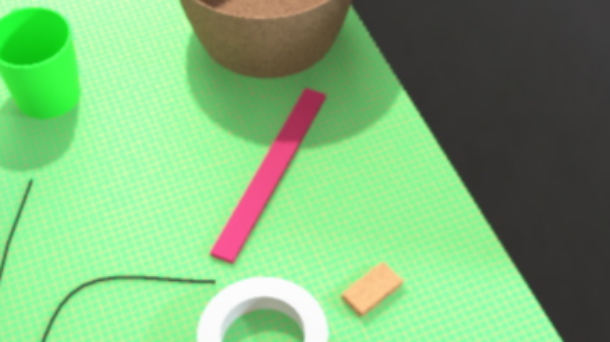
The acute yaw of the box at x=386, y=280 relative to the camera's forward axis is 49°.
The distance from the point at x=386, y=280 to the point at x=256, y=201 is 15.4 centimeters.
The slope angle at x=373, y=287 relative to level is 0°.
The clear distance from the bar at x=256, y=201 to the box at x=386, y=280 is 10.8 centimeters.
